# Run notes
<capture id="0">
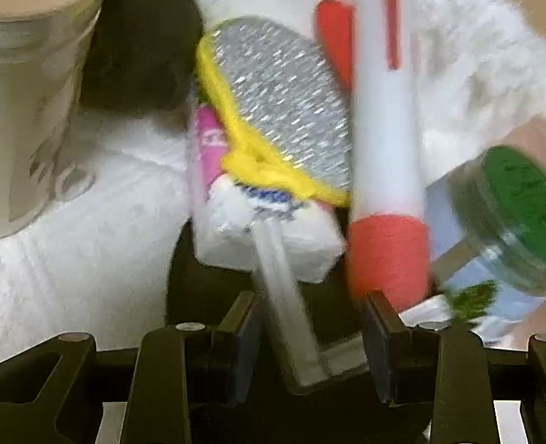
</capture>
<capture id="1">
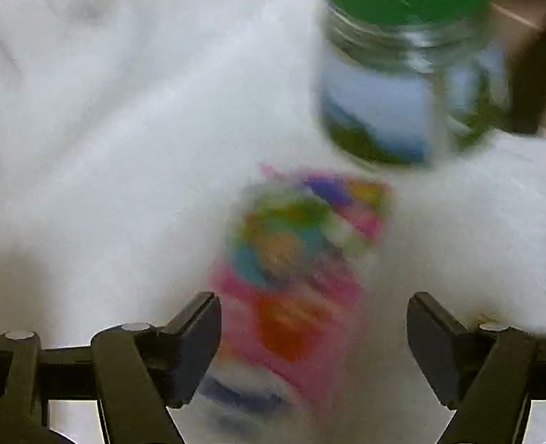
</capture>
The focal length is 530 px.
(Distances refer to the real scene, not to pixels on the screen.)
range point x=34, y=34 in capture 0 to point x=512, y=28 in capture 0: 12 in
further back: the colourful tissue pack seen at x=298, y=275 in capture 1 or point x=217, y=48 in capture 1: point x=217, y=48 in capture 1
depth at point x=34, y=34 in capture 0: 5 in
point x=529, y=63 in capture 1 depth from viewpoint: 8 in
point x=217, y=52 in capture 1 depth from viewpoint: 11 in
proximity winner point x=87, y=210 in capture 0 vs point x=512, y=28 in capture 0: point x=87, y=210 in capture 0
